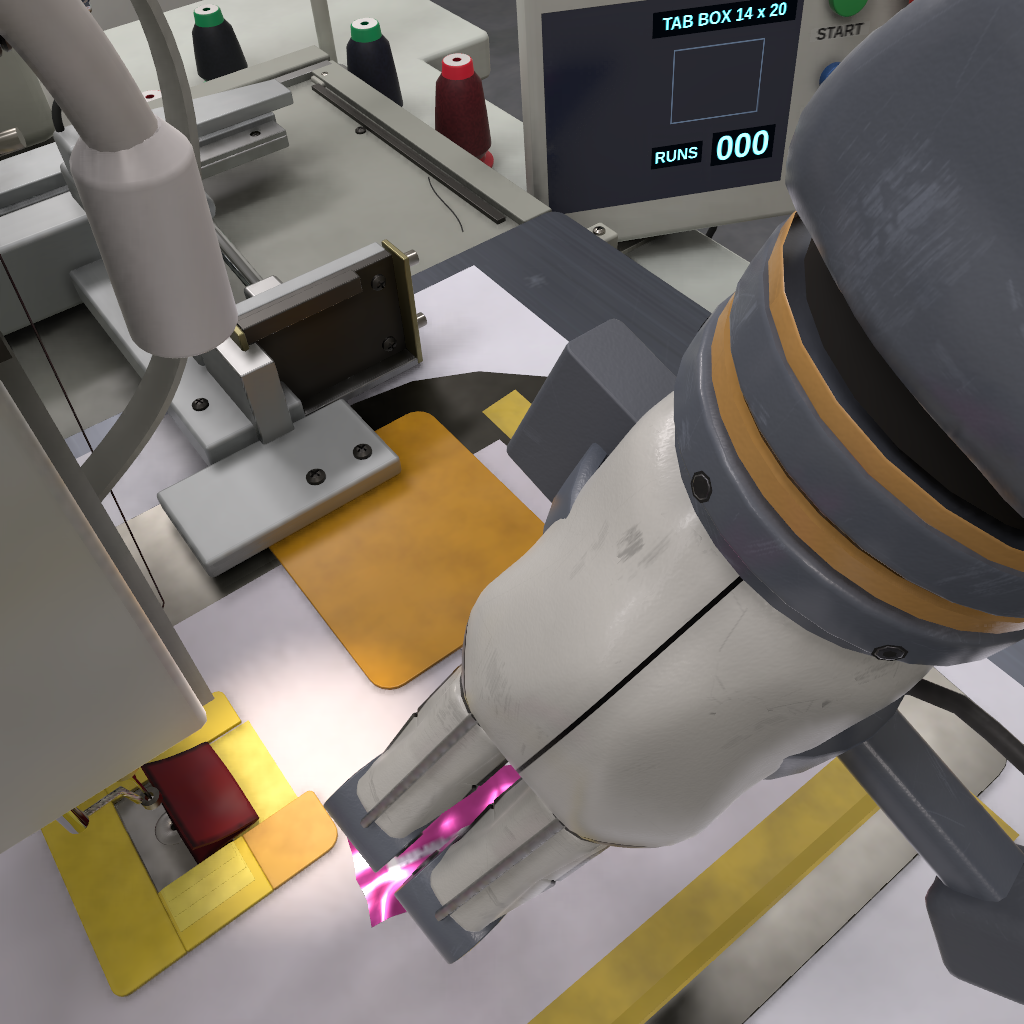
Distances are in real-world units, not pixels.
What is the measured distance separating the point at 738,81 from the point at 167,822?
48.7 cm

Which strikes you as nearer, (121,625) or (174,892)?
(121,625)

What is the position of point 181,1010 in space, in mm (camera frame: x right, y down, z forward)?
(-93, 141, 259)

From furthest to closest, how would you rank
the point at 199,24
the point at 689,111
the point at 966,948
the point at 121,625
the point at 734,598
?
the point at 199,24 > the point at 689,111 > the point at 121,625 > the point at 966,948 > the point at 734,598

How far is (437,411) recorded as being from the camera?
410 millimetres

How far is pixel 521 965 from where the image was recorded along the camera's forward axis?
26.4 centimetres

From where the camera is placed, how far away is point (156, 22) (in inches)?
5.56

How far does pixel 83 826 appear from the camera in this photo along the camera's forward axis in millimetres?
257

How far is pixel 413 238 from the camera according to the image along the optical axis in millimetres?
509

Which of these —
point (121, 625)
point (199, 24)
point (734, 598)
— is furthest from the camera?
point (199, 24)

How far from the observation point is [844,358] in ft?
0.318

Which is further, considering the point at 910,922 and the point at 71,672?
the point at 910,922

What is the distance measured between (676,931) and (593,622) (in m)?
0.183

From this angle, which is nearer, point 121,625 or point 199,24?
point 121,625

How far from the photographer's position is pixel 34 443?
0.439 ft

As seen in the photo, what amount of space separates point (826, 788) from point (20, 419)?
0.846ft

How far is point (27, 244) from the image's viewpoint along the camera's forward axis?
1.417 ft

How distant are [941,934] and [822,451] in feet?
0.308

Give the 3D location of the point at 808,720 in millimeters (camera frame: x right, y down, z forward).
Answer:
(41, 29, 126)

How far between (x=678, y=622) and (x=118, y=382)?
15.40 inches

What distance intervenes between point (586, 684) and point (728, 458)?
1.43 inches

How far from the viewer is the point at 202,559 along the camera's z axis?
1.137 ft

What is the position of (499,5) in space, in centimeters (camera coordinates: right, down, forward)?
(-3.5, -143.0, 259.0)
